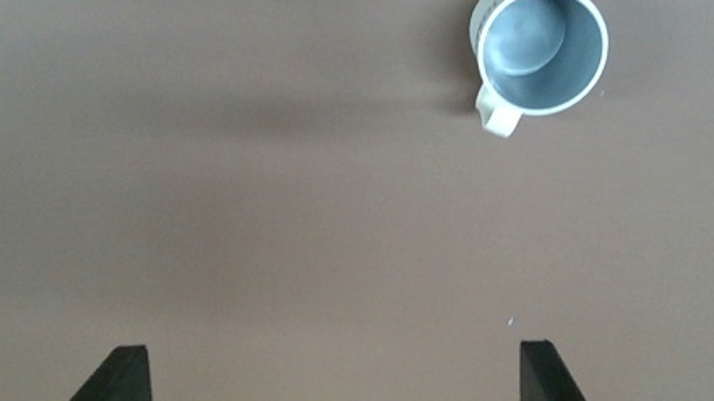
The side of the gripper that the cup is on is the right.
